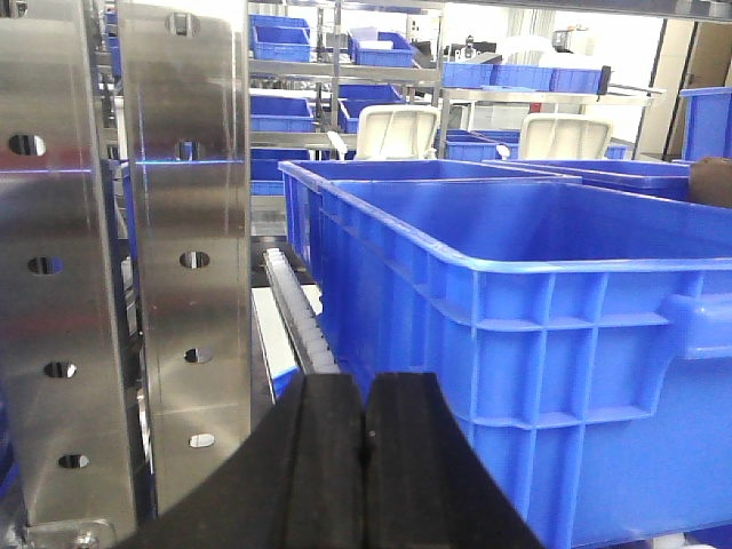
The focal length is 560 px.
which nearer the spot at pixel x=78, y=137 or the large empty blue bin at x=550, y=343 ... the spot at pixel x=78, y=137
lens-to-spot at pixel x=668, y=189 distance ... 80 centimetres
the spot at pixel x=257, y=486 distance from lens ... 8 centimetres
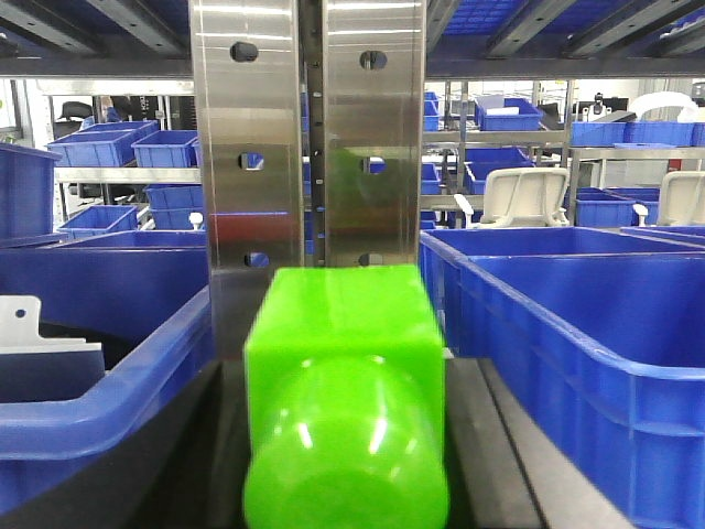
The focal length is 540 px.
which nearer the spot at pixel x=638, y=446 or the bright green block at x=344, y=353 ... the bright green block at x=344, y=353
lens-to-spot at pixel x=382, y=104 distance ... 25 centimetres
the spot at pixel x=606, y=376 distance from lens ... 26 centimetres
